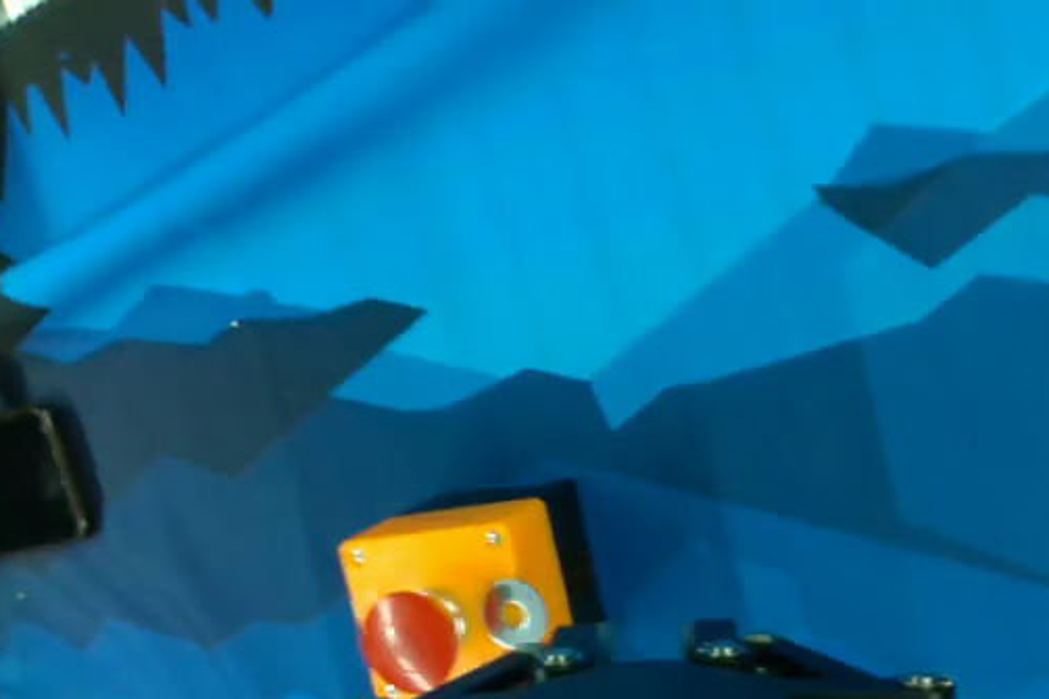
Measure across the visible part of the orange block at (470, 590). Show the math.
True size ≈ 7.9 cm
Endpoints: (357, 620), (559, 568)
Apparent size = √((559 - 357)² + (620 - 568)²) = 209 px
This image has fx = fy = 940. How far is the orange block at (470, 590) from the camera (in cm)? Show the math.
Depth = focal length · true size / apparent size = 940 · 7.9 / 209 = 35.5 cm
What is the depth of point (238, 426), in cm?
47.8
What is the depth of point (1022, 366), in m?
0.34
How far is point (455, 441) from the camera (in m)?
0.43
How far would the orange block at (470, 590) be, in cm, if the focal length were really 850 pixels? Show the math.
Depth = focal length · true size / apparent size = 850 · 7.9 / 209 = 32.1 cm
